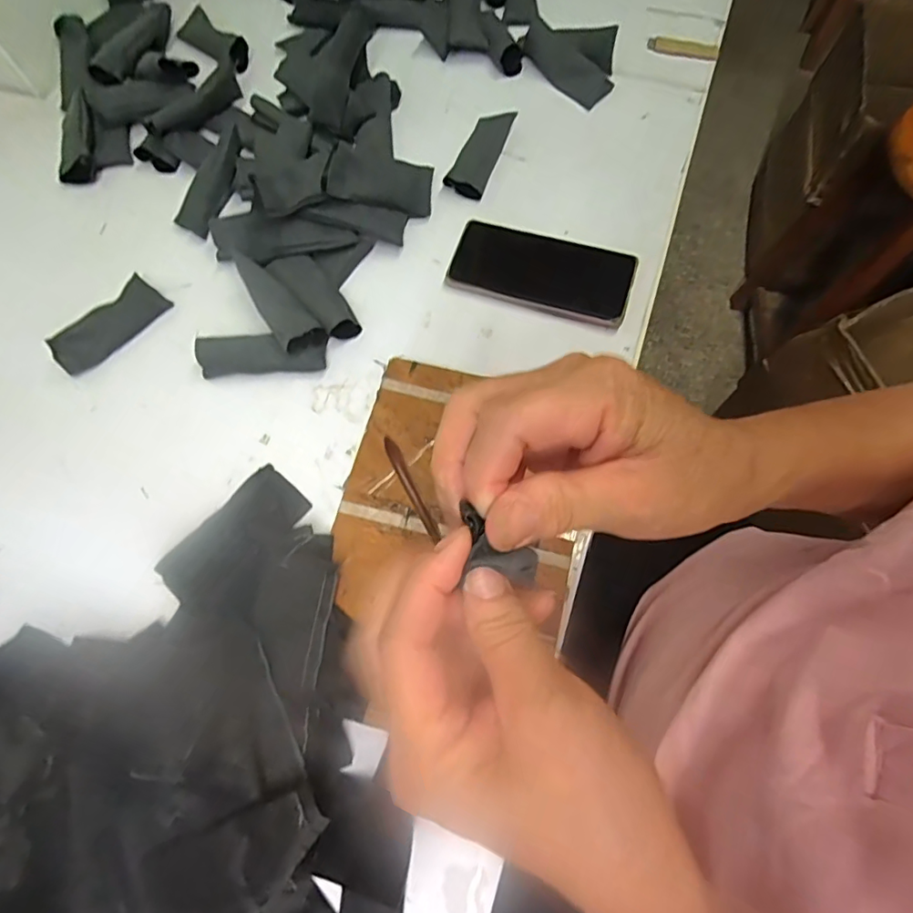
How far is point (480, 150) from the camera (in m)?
0.518
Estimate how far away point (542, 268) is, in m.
0.472
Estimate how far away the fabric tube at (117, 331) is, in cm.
46.6
